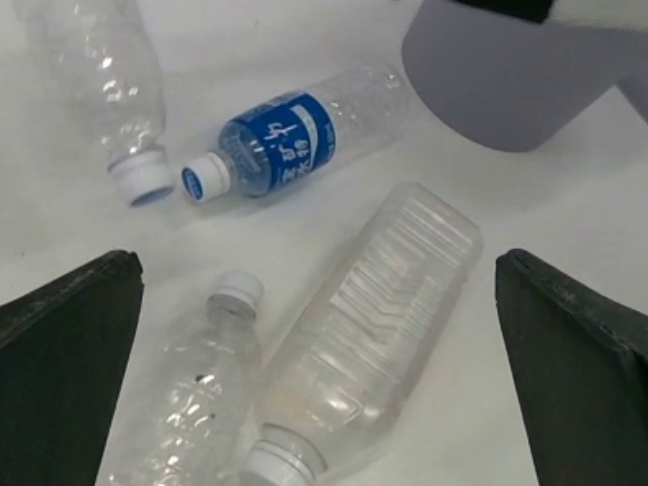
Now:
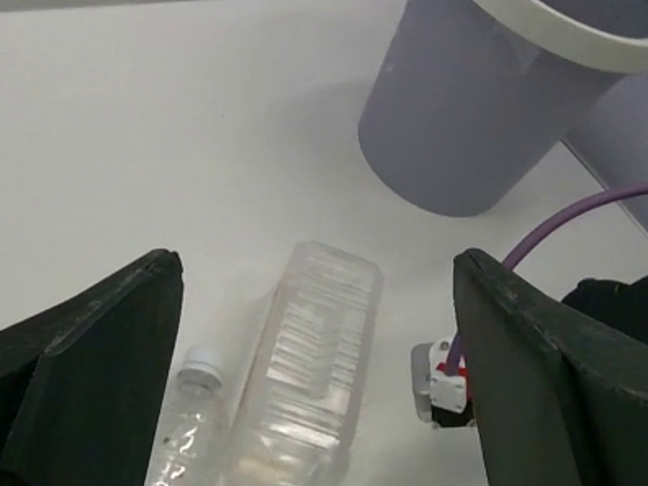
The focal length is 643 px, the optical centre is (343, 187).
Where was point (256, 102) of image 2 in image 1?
[294, 9]
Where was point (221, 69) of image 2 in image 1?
out of view
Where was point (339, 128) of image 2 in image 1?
[384, 47]
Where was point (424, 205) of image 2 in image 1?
[474, 138]
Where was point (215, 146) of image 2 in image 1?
[249, 52]
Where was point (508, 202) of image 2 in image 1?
[559, 143]
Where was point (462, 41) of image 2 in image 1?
out of view
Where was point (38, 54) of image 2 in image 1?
out of view
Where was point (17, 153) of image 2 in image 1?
[27, 38]
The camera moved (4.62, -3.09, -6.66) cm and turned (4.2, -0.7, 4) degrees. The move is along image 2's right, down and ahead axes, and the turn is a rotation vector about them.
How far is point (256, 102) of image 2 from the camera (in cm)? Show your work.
Same point in image 1: (294, 9)
Lens distortion: small
Corrected for the turn = (294, 9) rotated by (-4.2, 0.7, -4) degrees = (292, 62)
Shift in y = 62 − 102 = -40 px
Pixels from centre = 62 − 187 = -125 px
Depth = (focal length × move down − pixels from centre × move ahead) ÷ shift = (643 × (-3.09) − (-125) × (-6.66)) ÷ (-40) = (-1986.87 − 832.5) ÷ (-40) = -2819.37 ÷ (-40) = 70.5 cm
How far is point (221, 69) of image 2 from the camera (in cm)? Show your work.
Same point in image 1: out of view, so can't triangulate
Depth by eye ≈ 72.7 cm
